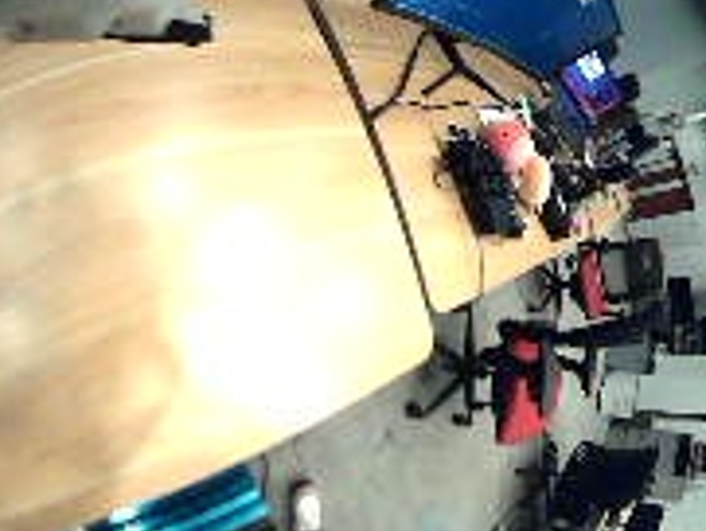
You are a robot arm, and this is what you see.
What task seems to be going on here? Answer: No clear task; just a view over tables in a workspace.
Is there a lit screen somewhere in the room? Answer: Yes, near the top right.
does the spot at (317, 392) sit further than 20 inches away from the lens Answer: nope
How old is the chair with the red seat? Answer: The photo doesn't show how old the chair is, so I can't tell.
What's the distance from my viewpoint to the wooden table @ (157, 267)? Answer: roughly 9.2 inches
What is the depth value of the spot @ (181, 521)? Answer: roughly 9.4 inches
